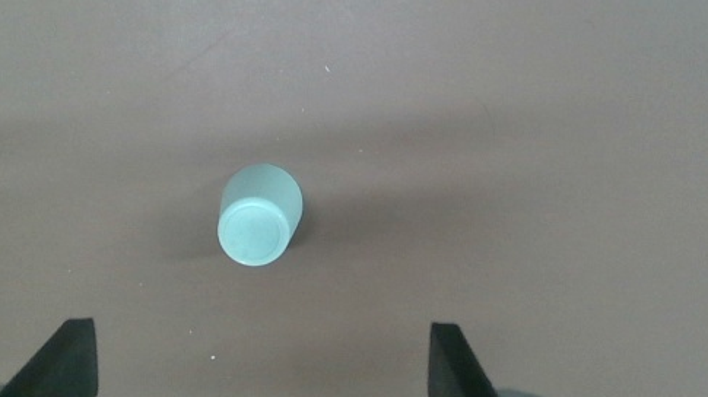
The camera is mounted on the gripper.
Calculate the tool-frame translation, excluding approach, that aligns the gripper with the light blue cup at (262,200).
Go 2.0 cm to the left and 2.6 cm down.
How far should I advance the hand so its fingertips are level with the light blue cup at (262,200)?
Approximately 27.3 cm.
